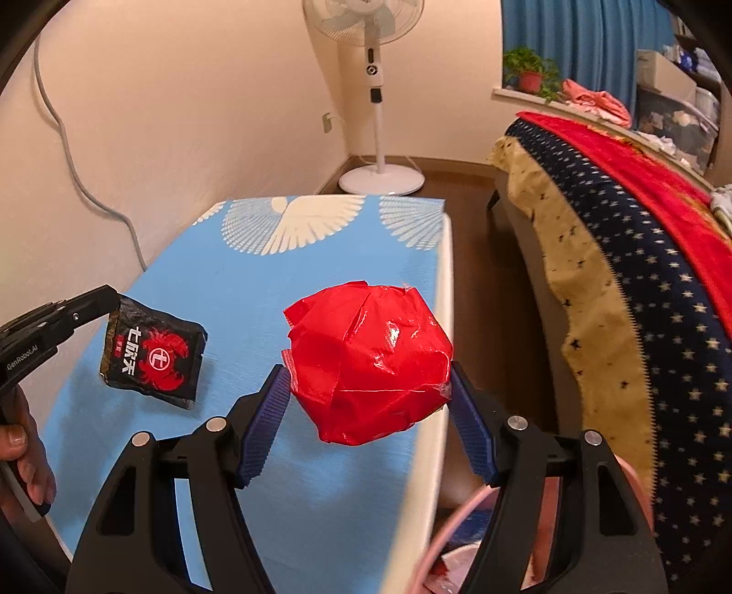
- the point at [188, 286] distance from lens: 339 mm
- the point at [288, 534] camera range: 142 mm
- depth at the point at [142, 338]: 163 mm
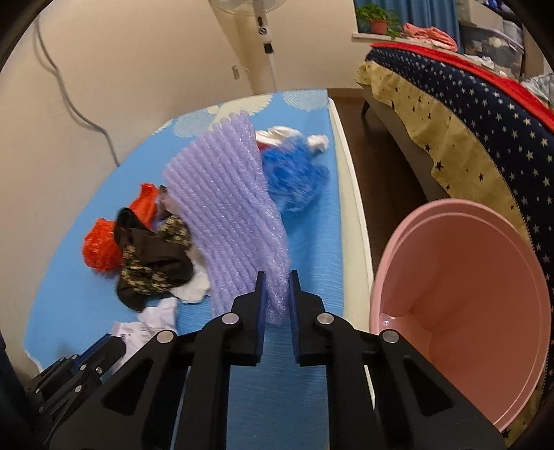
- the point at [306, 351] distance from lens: 64 mm
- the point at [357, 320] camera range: 122 mm
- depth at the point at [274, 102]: 408 mm
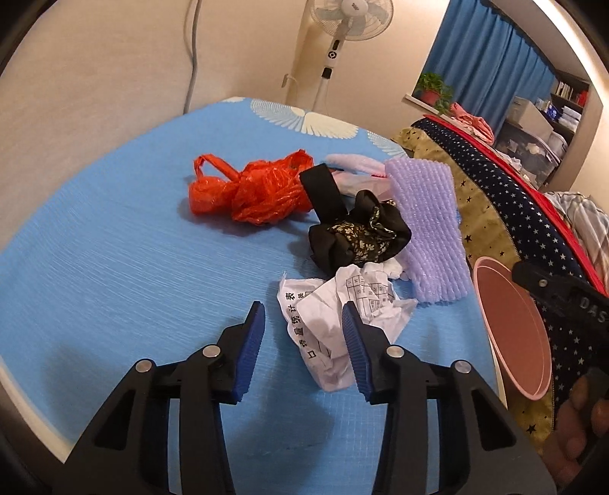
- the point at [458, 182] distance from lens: 592 mm
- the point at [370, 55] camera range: 1063 mm
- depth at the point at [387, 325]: 137 mm
